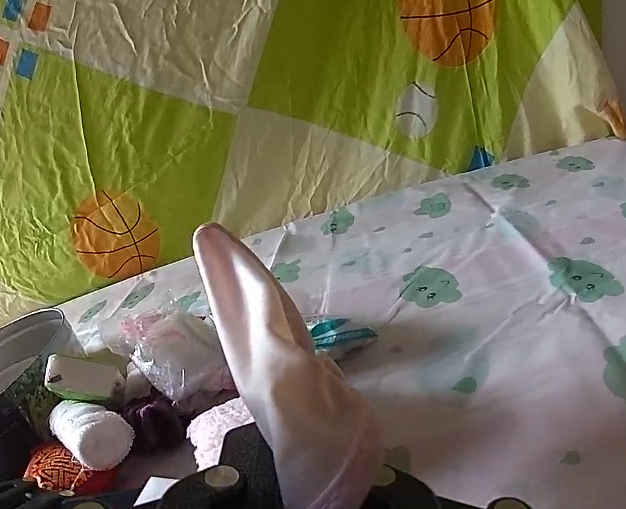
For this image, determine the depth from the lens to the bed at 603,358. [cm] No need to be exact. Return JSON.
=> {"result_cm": 18}
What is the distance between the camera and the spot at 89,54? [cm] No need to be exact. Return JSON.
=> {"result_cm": 48}
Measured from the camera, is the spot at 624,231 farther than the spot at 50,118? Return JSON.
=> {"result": false}
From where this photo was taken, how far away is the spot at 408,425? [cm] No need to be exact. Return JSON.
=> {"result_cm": 20}
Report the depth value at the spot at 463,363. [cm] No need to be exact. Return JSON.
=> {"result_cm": 23}
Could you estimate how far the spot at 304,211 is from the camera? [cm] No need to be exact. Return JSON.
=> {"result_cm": 59}
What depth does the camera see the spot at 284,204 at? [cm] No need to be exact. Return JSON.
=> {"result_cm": 59}
